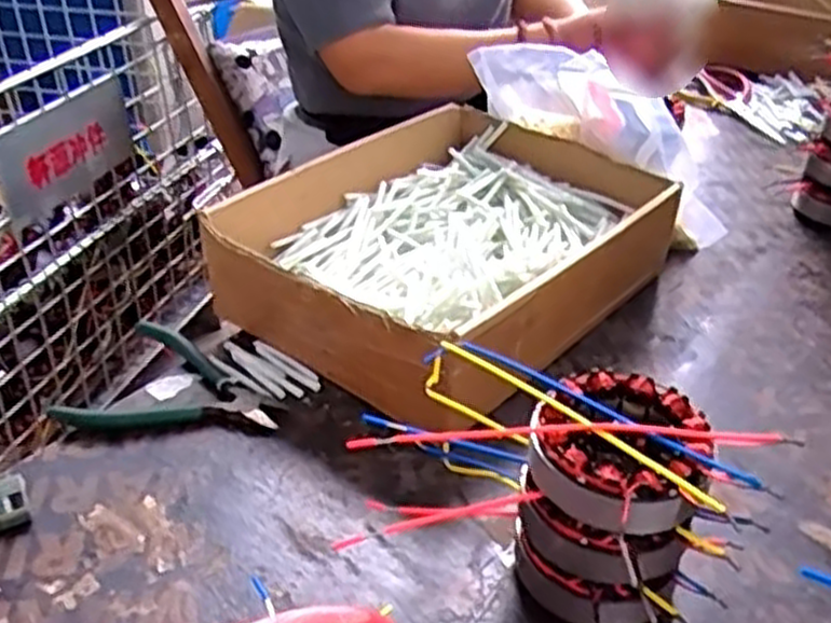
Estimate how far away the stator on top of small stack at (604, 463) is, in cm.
42.1
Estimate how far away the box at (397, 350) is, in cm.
68.5
